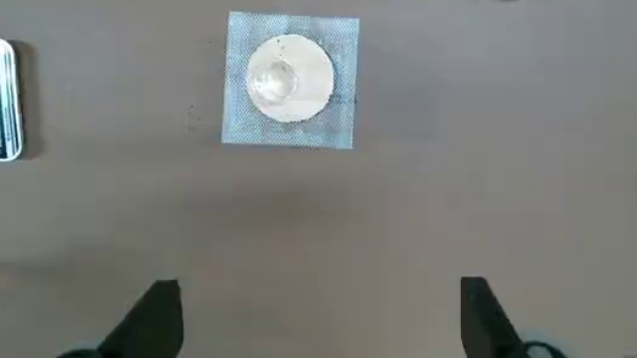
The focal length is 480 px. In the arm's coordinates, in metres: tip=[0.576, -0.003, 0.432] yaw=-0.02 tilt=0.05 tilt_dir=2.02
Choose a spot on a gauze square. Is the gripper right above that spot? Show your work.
Gauze square: at (335, 126)
Spot straight below the gripper: (351, 149)
Offset right in the image ≈ -0.014 m
Offset up in the image ≈ 0.023 m
Image right, in the arm's axes = (cos(yaw), sin(yaw)) = (cos(-0.02), sin(-0.02)) = (1.000, -0.020)
Image up, in the arm's axes = (-sin(yaw), cos(yaw)) = (0.020, 1.000)
Move = offset right × image right + offset up × image up = -0.014 × (1.000, -0.020) + 0.023 × (0.020, 1.000) = (-0.014, 0.023) m
Target = tip + move = (0.576, -0.003) + (-0.014, 0.023) = (0.562, 0.020) m
Length of the move = √((-0.014)² + 0.023²) = 0.027 m
Lined up (within 0.02 m)? 0.027 ≥ 0.02, so no
